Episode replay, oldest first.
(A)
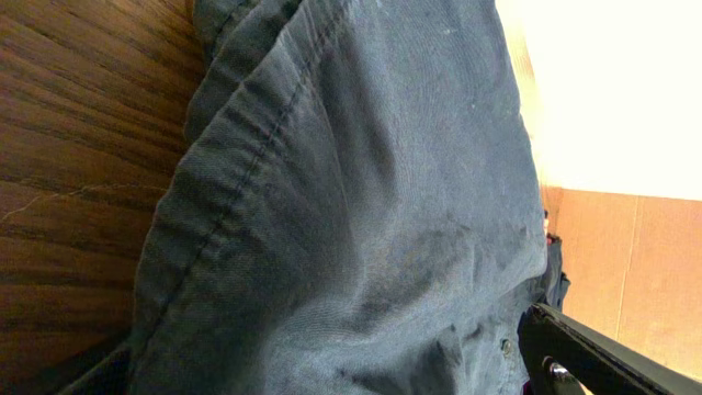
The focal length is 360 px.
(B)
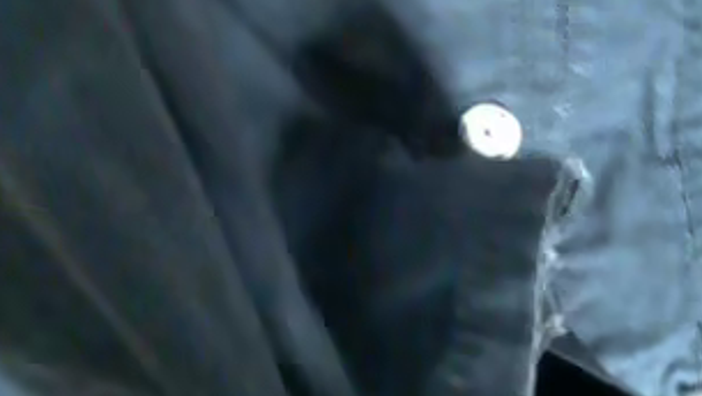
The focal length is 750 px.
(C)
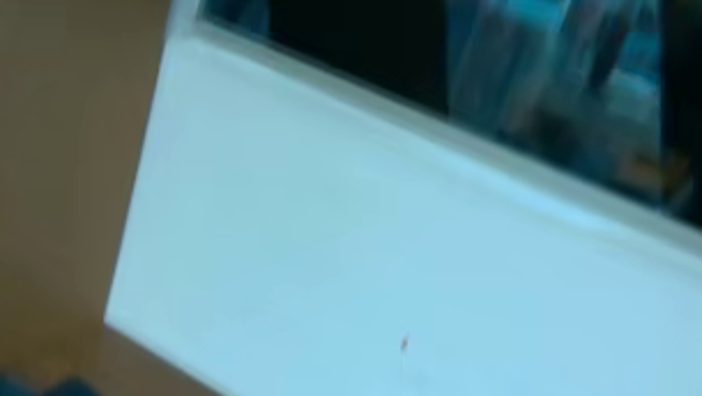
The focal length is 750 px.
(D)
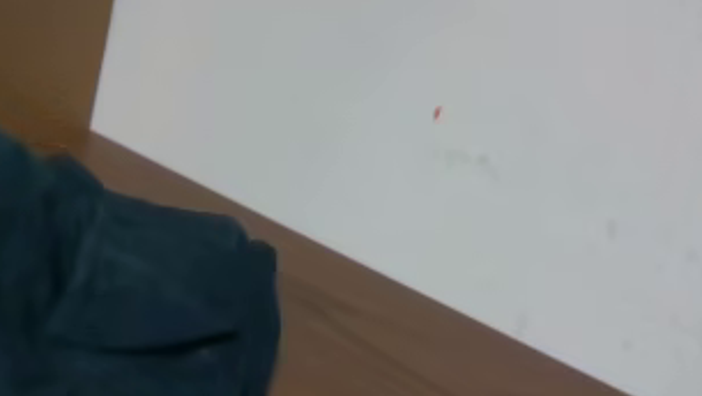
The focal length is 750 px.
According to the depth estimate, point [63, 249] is 50.1 cm from the camera.
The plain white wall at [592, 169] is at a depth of 62.0 cm.
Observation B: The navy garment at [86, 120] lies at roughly 11.4 cm from the camera.
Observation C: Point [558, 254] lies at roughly 66.0 cm from the camera.
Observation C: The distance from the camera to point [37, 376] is 77.8 cm.
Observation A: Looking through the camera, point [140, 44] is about 8.3 cm away.
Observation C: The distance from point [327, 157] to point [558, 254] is 23.7 cm.
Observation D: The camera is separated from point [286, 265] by 67.7 cm.
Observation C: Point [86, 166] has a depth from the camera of 75.8 cm.
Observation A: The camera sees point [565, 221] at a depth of 99.4 cm.
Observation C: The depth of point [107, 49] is 71.2 cm.
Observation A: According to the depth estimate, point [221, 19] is 9.3 cm from the camera.
